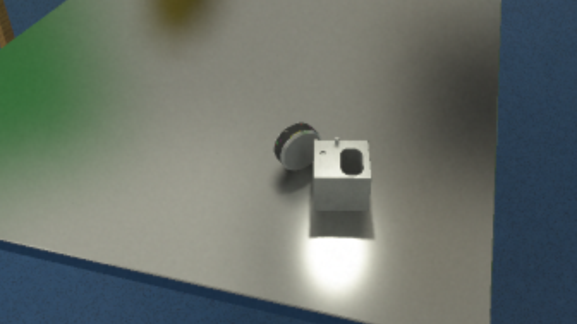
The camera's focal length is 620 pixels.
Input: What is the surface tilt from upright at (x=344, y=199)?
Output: about 0°
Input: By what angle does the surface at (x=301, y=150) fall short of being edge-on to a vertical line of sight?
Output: about 0°
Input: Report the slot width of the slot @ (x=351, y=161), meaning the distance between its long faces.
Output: about 4 cm
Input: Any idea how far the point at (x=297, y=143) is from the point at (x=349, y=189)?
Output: about 13 cm
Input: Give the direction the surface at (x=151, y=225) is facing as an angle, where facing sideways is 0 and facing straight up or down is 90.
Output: about 90°
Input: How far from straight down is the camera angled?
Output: about 50°
